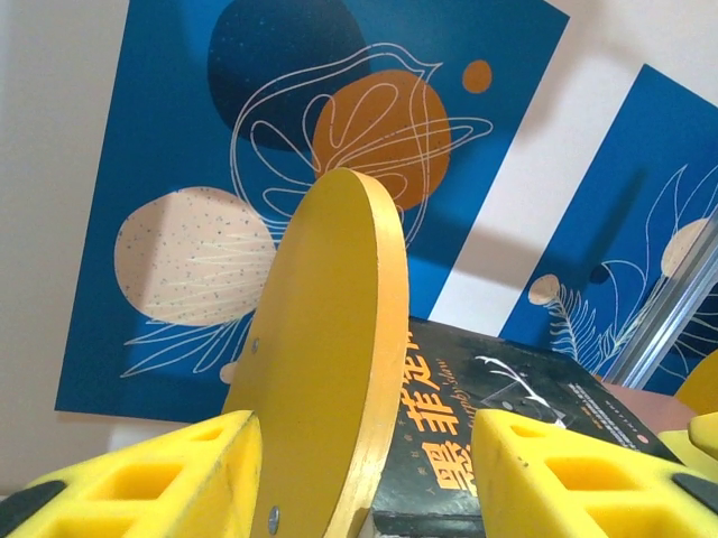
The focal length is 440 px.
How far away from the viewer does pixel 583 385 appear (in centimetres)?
29.3

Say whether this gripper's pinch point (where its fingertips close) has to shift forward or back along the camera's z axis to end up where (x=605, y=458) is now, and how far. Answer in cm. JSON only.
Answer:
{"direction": "back", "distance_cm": 2.4}

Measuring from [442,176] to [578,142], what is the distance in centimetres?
18.5

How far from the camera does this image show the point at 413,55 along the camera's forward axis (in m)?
0.454

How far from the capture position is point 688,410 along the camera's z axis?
0.479 metres

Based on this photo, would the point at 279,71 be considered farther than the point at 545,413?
Yes

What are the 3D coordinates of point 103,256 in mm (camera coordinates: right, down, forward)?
(-267, -13, 458)

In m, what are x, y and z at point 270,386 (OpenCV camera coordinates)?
(-0.048, 0.063, 0.237)

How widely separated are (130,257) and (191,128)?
0.499ft

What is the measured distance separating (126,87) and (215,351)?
303 millimetres

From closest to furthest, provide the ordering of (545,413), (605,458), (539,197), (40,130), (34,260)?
1. (605,458)
2. (545,413)
3. (40,130)
4. (34,260)
5. (539,197)

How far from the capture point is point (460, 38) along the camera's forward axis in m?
0.460

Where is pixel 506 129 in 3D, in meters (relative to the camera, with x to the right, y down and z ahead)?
(0.172, -0.163, 0.516)

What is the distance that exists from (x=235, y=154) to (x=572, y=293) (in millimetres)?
511

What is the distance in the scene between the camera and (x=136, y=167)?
16.94 inches

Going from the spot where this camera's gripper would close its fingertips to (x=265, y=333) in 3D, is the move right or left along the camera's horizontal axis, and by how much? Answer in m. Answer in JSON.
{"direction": "left", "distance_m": 0.061}

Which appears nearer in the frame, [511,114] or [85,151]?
[85,151]

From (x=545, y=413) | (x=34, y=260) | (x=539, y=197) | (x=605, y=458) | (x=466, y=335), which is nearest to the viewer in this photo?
(x=605, y=458)

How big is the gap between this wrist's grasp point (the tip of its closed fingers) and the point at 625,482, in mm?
48

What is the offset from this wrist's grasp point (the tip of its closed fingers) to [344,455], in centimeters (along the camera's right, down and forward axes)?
(-0.6, 2.5, 4.7)

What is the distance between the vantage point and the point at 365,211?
0.574ft

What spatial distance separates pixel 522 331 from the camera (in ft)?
2.154

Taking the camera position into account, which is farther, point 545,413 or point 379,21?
point 379,21

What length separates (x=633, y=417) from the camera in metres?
0.279

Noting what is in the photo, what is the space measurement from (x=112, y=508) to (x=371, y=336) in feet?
0.308

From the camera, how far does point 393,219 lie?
169 millimetres

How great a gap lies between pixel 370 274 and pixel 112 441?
551 millimetres
